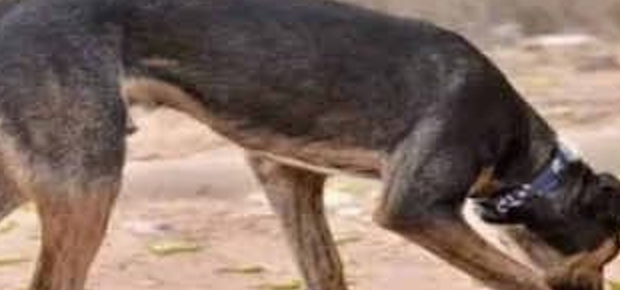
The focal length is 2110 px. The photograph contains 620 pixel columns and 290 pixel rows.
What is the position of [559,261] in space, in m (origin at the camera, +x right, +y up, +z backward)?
(0.72, -0.33, -6.08)

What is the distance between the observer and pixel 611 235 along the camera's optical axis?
240 inches

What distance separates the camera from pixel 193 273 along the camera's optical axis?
7310 millimetres

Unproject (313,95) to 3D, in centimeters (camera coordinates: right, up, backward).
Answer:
(1, 14, -575)

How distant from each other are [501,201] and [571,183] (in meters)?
0.21

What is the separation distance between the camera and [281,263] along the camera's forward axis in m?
7.51

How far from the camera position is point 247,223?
8223 mm

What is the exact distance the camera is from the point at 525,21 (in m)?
14.2

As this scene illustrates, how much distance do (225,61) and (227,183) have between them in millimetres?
3284

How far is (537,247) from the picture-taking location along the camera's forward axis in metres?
6.13

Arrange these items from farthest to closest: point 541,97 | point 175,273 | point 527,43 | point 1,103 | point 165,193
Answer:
point 527,43 > point 541,97 > point 165,193 > point 175,273 > point 1,103

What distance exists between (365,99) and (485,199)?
542 millimetres

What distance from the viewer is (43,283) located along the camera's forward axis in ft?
17.8

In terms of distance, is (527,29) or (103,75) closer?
(103,75)

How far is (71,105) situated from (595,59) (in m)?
7.53

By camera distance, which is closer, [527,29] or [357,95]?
[357,95]

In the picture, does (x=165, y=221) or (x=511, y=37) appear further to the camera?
(x=511, y=37)

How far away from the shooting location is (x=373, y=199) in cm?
860

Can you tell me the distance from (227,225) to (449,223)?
255 cm

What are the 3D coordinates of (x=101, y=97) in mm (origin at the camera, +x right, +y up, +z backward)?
(-533, 122, -5386)

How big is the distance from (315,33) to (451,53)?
418 mm

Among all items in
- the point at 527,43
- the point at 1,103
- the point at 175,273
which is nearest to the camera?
the point at 1,103

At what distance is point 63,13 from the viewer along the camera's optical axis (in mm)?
5432
